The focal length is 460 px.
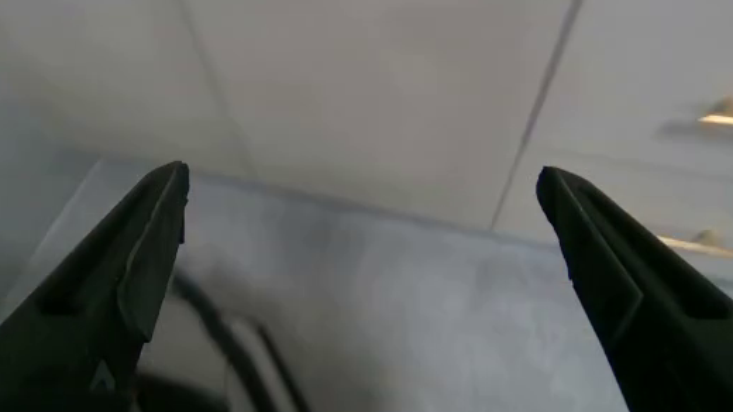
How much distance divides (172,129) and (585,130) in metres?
0.503

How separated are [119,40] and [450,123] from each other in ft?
1.221

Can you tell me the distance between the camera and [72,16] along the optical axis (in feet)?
1.536

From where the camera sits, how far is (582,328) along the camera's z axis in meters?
0.665

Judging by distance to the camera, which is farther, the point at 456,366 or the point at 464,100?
the point at 456,366

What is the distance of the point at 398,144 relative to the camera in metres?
0.525

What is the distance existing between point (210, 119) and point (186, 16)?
0.530ft

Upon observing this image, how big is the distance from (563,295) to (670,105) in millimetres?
355

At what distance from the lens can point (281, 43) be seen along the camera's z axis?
0.434 meters

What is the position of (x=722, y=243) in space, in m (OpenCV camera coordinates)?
(0.395, 0.041, 0.546)

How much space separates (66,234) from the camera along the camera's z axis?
80.0 cm

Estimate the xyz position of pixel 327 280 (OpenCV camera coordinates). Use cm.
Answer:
(-6.2, 11.4, 71.9)

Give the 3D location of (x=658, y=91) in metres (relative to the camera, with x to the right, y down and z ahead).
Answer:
(0.235, -0.093, 0.387)

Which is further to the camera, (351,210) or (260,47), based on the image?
(351,210)

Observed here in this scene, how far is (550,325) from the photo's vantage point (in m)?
0.667

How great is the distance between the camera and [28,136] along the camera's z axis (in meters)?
0.696

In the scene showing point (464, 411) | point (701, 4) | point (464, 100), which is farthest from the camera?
point (464, 411)

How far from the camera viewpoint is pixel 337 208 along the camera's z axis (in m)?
0.764

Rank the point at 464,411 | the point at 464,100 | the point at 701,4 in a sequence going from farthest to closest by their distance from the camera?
1. the point at 464,411
2. the point at 464,100
3. the point at 701,4

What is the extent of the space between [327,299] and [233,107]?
0.325 metres

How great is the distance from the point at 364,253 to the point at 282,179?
0.175m

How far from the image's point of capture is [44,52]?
1.754 feet

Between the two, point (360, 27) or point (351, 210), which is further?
point (351, 210)
